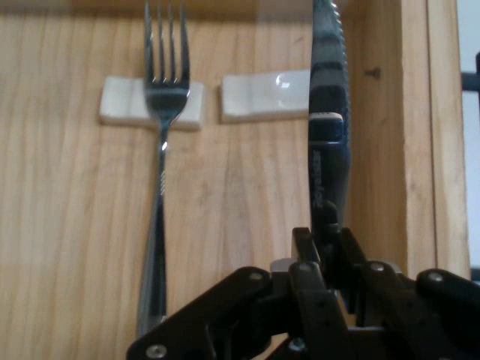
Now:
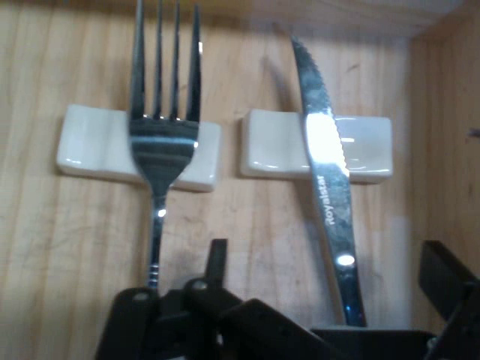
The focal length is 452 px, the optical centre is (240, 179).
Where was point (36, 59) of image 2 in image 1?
[86, 52]
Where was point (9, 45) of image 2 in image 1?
[68, 44]
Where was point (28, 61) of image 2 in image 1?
[81, 53]
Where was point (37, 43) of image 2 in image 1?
[86, 41]
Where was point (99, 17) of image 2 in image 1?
[125, 20]
